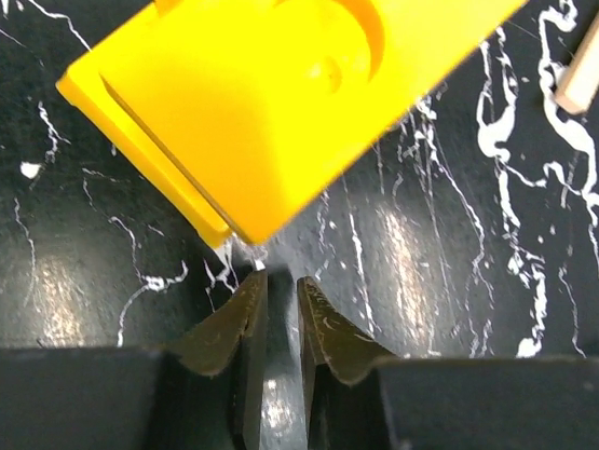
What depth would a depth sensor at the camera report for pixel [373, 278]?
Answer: about 6.9 in
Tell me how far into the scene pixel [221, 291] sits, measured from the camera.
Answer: about 6.2 in
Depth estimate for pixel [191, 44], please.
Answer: about 2.6 in
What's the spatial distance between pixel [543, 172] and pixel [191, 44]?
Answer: about 7.4 in
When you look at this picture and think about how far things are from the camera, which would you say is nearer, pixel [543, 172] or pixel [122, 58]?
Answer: pixel [122, 58]
